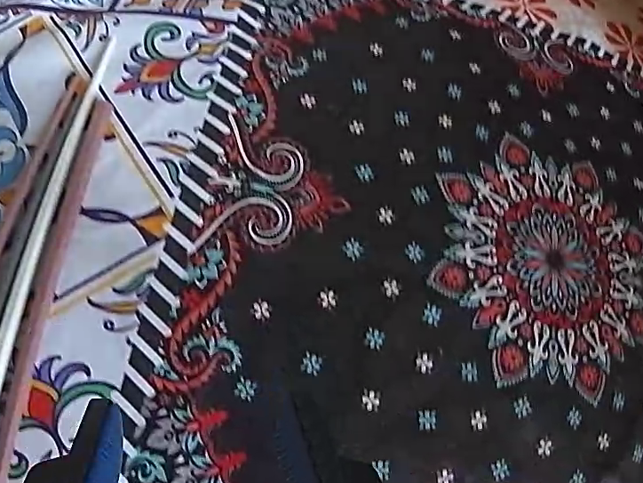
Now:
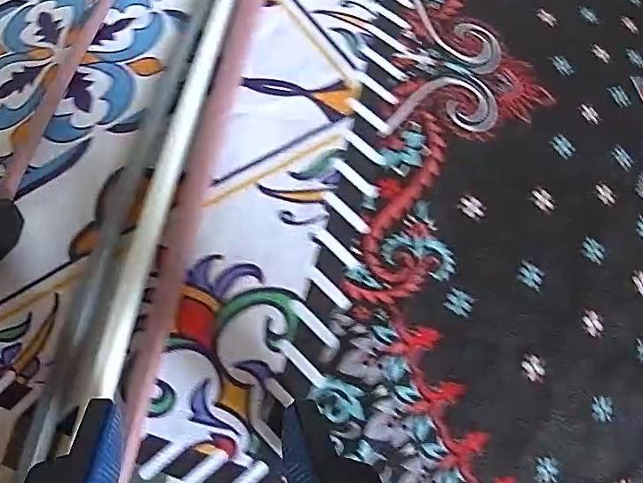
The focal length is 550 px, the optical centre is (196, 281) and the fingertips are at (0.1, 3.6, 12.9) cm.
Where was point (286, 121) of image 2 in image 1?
[112, 245]
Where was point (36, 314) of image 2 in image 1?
out of view
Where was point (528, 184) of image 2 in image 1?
[317, 286]
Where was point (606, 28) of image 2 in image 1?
[418, 128]
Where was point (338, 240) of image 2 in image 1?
[148, 343]
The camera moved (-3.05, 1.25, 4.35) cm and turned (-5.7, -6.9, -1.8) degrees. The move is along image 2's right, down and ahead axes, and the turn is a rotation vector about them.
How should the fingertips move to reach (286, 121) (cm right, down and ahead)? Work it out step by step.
Match in image 1: (112, 245)
Lens distortion: small
With the camera's turn undone = (112, 245) rotated by (5.7, 6.9, 1.8) degrees = (180, 189)
Parallax in x = 180 - 286 = -106 px
Pixels from centre = 180 - 196 = -16 px
Depth = (focal length * move right - pixels from centre * move ahead) / parallax = (550 * (-3.05) - (-16) * 4.35) / (-106) = (-1677.5 - (-69.6)) / (-106) = -1607.9 / (-106) = 15.2 cm
Right of the camera ≈ 2.6 cm
Down from the camera ≈ -4.6 cm
From the fingertips = (right, down, depth) - fingertips = (2.6, -4.6, 15.2) - (0.1, 3.6, 12.9) = (2.5, -8.2, 2.3) cm
Between the fingers? no
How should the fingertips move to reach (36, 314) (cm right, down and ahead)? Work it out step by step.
Match in image 1: out of view, so can't triangulate
Estimated depth ≈ 14.6 cm
Right of the camera ≈ -4.4 cm
Down from the camera ≈ 0.9 cm
From the fingertips = (right, down, depth) - fingertips = (-4.4, 0.9, 14.6) - (0.1, 3.6, 12.9) = (-4.5, -2.7, 1.7) cm
Between the fingers? no
